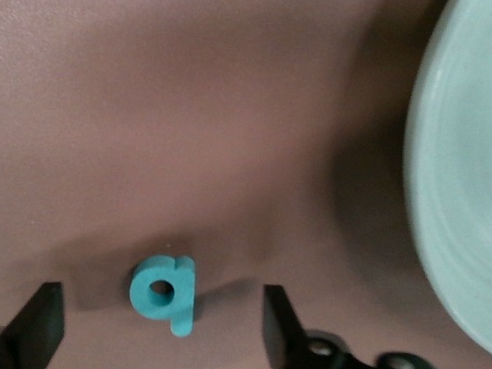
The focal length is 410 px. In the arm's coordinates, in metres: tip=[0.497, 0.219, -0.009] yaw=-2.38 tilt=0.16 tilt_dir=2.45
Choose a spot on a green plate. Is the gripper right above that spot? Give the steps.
Green plate: at (473, 192)
Spot straight below the gripper: (166, 299)
Error right in the image ≈ 0.113 m
Error up in the image ≈ 0.047 m
Image right, in the arm's axes = (cos(yaw), sin(yaw)) = (cos(-2.38), sin(-2.38)) = (-0.724, -0.690)
Image up, in the arm's axes = (-sin(yaw), cos(yaw)) = (0.690, -0.724)
Move = error right · image right + error up · image up = 0.113 · (-0.724, -0.690) + 0.047 · (0.690, -0.724) = (-0.049, -0.112) m
Target = tip + move = (0.497, 0.219) + (-0.049, -0.112) = (0.448, 0.107) m
Distance to move = √((-0.049)² + (-0.112)²) = 0.122 m
Lined up (within 0.02 m)? 0.122 ≥ 0.02, so no
